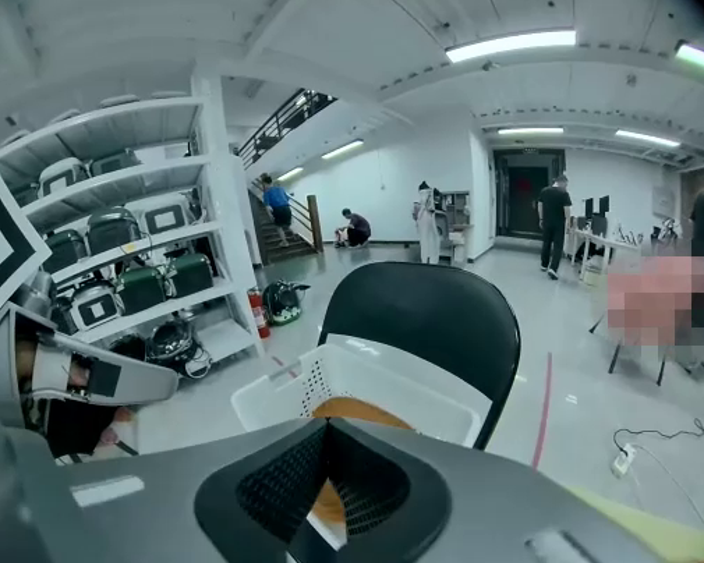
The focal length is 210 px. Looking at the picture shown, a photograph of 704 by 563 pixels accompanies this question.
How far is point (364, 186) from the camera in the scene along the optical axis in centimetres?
482.5

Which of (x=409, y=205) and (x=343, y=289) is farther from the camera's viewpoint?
(x=409, y=205)

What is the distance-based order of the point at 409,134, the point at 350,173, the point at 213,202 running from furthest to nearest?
the point at 350,173
the point at 409,134
the point at 213,202

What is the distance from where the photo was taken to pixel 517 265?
10.835 feet

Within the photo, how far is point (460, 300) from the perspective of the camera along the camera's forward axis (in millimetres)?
357

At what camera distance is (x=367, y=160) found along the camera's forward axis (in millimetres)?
4591

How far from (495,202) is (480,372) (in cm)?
625.1

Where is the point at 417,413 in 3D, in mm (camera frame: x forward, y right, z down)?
(323, 121, 227)

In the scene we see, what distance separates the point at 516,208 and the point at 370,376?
7044mm

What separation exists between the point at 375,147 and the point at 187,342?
16.159ft

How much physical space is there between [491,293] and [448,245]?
3.66 meters

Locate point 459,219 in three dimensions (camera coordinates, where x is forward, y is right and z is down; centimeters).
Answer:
(357.1, 189.0, -112.2)

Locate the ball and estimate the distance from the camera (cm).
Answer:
(356,410), 39.7 cm

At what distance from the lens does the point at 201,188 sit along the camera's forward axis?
1413 mm

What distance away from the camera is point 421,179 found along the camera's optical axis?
154.44 inches

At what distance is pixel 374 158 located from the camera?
4.47 meters

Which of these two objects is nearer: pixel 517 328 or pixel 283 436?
pixel 283 436

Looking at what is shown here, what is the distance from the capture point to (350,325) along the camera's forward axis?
1.644 feet
